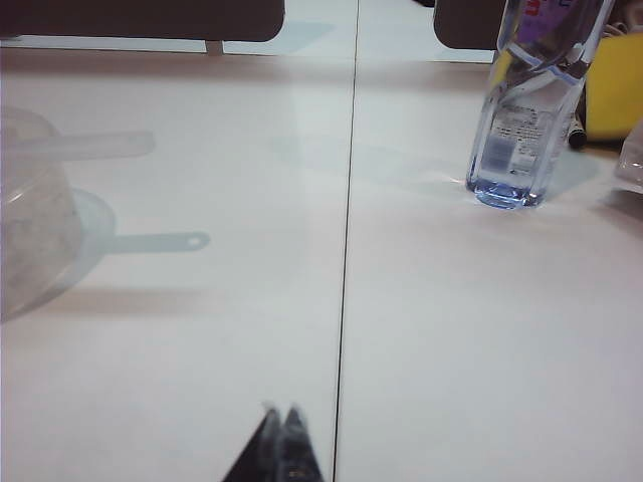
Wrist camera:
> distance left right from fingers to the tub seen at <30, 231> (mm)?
left: 165 mm
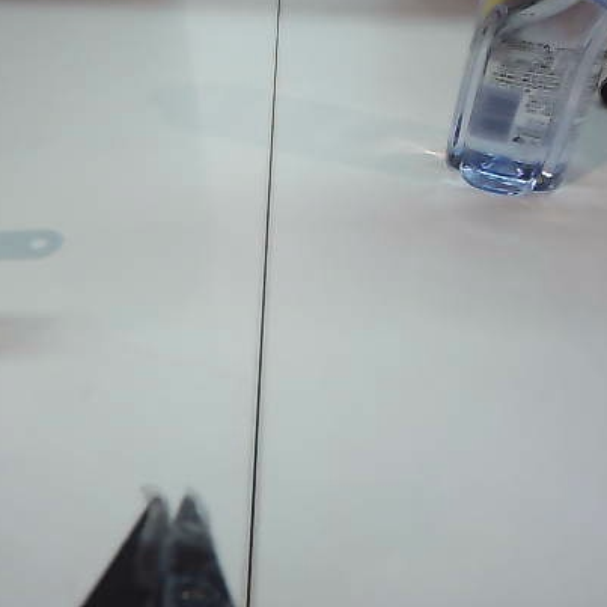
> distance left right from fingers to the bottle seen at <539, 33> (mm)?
right: 143 mm
